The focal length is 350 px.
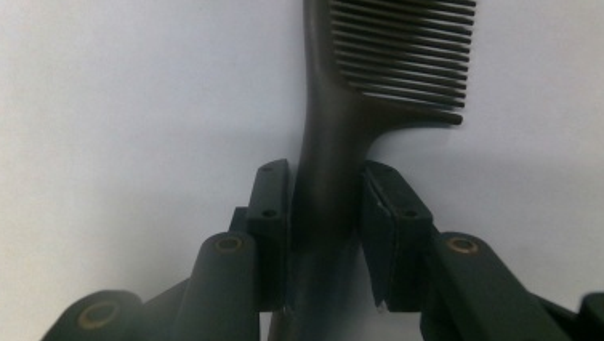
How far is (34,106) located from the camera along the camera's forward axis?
0.388 feet

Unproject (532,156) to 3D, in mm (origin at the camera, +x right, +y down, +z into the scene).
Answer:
(68, -4, 105)

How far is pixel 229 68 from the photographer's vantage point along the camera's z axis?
0.111 m

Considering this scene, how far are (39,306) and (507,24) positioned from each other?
0.601ft

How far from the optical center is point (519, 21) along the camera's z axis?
0.333 feet

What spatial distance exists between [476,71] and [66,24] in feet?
0.439

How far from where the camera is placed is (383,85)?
0.279 feet

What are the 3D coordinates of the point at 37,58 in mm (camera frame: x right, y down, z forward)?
(-92, -39, 117)

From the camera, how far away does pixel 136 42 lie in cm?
11.3

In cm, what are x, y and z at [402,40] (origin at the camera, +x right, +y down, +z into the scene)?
(2.4, -3.2, 8.5)

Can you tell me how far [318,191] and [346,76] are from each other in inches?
1.14

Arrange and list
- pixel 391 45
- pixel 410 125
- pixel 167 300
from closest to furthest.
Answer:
1. pixel 167 300
2. pixel 391 45
3. pixel 410 125

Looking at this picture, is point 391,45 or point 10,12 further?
point 10,12

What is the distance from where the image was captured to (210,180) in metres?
0.115

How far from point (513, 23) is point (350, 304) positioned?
0.097 meters

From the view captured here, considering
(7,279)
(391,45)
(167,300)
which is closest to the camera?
(167,300)

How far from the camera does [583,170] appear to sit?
103 millimetres

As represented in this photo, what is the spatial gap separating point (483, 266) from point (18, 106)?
149mm

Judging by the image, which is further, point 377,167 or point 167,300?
point 377,167

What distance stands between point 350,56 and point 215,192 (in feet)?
0.202

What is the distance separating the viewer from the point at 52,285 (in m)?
0.124

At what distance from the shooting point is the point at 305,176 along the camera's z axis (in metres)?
0.088

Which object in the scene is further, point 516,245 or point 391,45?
point 516,245
